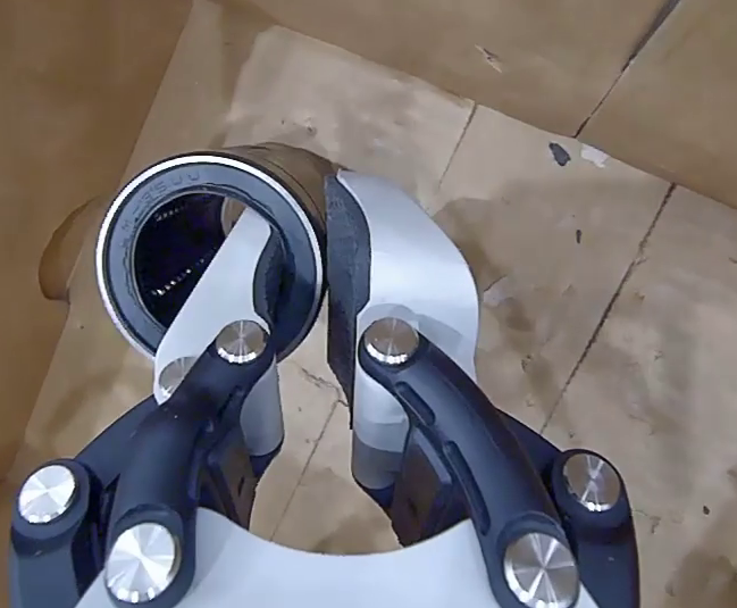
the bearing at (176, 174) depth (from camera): 11.6 cm
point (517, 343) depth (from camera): 17.6 cm
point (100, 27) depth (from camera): 16.2 cm
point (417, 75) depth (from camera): 16.7 cm
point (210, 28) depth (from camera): 18.8 cm
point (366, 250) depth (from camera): 10.3 cm
